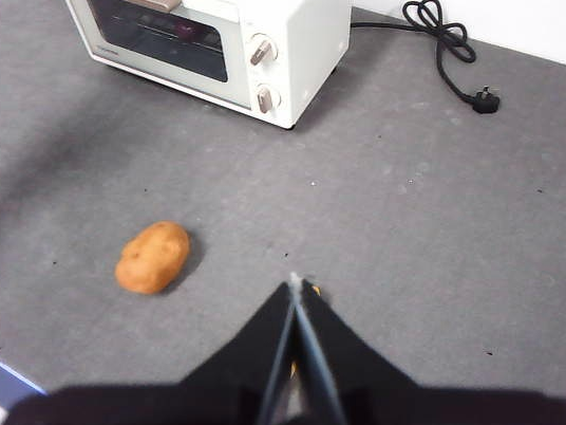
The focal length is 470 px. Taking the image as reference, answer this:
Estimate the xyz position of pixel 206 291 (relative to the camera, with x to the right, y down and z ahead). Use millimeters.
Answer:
(-89, 91, 558)

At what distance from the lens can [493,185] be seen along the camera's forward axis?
2.076ft

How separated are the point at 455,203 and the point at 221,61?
361 mm

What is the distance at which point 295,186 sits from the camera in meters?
0.641

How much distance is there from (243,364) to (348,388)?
0.020m

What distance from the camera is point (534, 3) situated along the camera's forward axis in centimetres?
72.3

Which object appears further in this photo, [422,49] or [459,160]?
[422,49]

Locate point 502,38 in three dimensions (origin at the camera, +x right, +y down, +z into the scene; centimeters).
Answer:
(37.0, -29.4, 79.1)

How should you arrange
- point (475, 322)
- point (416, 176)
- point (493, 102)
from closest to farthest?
point (475, 322) < point (416, 176) < point (493, 102)

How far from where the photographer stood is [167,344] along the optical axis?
1.720 feet

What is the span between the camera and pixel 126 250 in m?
0.536

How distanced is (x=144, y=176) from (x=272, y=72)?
0.743ft

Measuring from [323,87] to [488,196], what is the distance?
30.2cm

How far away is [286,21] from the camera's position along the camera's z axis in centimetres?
52.7

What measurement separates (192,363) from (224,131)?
33.7cm

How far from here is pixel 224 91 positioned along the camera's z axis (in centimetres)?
67.0

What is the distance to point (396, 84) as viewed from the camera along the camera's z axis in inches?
29.66

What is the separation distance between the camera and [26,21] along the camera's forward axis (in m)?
0.865

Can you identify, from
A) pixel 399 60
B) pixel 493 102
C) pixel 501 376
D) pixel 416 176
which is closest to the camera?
pixel 501 376

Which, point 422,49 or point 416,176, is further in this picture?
point 422,49

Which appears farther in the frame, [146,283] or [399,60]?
[399,60]

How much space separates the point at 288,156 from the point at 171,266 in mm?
235

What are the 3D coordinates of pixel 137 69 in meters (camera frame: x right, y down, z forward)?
(-0.223, -0.220, 0.736)
